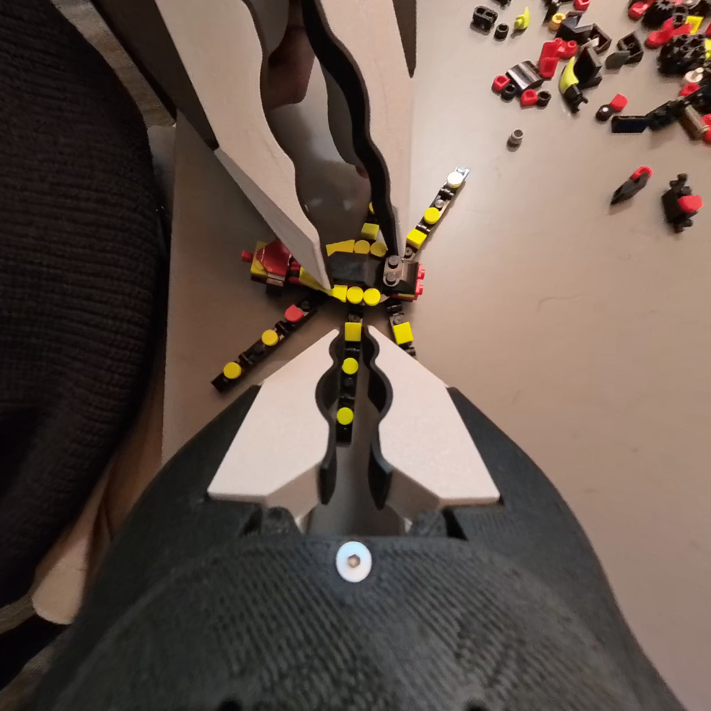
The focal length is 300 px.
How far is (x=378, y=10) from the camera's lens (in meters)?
0.099

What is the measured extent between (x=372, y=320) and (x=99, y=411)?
0.490 feet

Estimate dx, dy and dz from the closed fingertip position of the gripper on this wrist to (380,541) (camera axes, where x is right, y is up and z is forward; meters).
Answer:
(0.004, -0.047, -0.100)

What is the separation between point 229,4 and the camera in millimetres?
88

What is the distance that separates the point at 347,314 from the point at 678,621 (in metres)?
0.193

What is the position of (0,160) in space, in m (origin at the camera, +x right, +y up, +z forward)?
(-0.163, 0.089, 0.137)

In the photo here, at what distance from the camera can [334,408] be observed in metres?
0.149

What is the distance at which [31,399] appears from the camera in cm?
14.6

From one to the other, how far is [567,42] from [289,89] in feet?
0.552

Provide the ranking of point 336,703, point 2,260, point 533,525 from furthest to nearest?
point 2,260 → point 533,525 → point 336,703

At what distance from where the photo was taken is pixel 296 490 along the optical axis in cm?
6.7

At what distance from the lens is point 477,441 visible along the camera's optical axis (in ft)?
0.251

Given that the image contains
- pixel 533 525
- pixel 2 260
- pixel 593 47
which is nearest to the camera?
pixel 533 525

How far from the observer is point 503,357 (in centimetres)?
14.9

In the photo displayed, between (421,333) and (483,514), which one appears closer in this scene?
(483,514)

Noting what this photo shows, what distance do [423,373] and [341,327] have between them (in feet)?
0.180

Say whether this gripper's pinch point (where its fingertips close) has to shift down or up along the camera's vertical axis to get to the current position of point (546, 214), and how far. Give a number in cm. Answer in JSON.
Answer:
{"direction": "up", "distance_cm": 6.2}

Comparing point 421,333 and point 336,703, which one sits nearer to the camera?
point 336,703

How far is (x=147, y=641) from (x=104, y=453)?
0.167 metres

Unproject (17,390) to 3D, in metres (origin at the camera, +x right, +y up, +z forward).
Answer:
(-0.161, -0.016, 0.142)

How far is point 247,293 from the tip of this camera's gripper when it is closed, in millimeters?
65

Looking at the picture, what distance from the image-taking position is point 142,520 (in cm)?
5.9

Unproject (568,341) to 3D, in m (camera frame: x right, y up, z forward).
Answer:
(0.106, 0.007, 0.148)

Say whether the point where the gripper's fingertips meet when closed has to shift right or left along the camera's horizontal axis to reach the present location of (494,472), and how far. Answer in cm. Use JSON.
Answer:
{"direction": "right", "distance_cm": 3.2}

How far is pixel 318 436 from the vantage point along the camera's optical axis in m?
0.078

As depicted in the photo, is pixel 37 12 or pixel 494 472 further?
pixel 37 12

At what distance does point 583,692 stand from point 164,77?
6.40 inches
